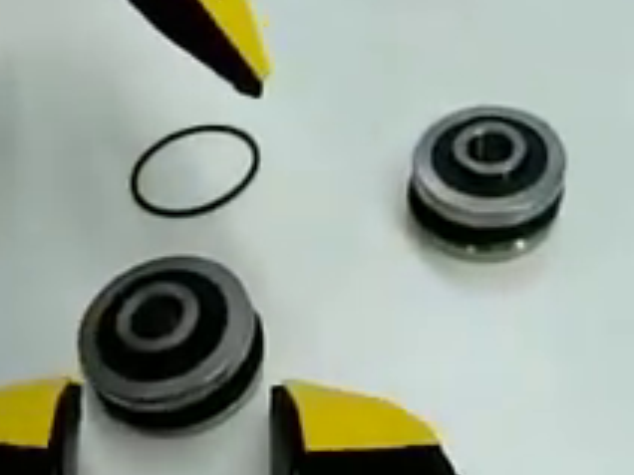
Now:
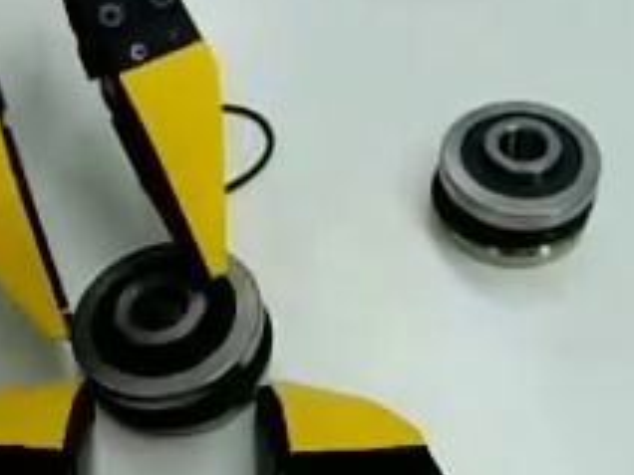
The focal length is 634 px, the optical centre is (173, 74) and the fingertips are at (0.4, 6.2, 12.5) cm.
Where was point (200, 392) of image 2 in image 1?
[196, 393]
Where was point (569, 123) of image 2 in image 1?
[534, 124]
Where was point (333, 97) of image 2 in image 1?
[314, 104]
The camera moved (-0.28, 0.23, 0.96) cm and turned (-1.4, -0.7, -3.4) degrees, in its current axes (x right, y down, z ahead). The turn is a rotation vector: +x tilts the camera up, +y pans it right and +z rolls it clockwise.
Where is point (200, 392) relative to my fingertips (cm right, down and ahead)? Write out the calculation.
Match in image 1: (196, 393)
Lens distortion: too large to triangulate
Estimated depth ≈ 11.1 cm
Right of the camera ≈ 0.5 cm
Down from the camera ≈ 6.1 cm
From the fingertips = (right, down, depth) - fingertips = (0.5, 6.1, 11.1) - (0.4, 6.2, 12.5) = (0.1, -0.1, -1.4) cm
Between the fingers? yes
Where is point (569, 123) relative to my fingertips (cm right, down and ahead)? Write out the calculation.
Match in image 1: (534, 124)
Lens distortion: too large to triangulate
Estimated depth ≈ 13.7 cm
Right of the camera ≈ 10.0 cm
Down from the camera ≈ 1.3 cm
From the fingertips = (right, down, depth) - fingertips = (10.0, 1.3, 13.7) - (0.4, 6.2, 12.5) = (9.6, -4.9, 1.2) cm
Between the fingers? no
